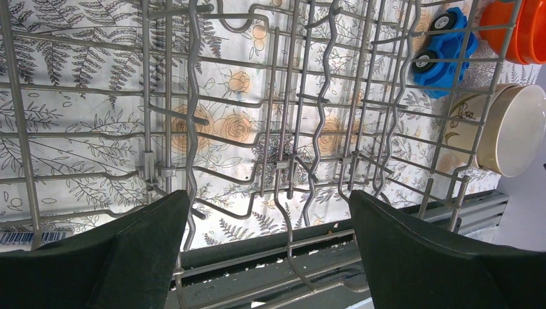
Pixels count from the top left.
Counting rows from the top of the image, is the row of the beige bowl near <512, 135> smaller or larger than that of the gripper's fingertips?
smaller

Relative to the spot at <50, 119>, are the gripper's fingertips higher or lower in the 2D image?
lower

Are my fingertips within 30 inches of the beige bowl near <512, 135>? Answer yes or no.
yes

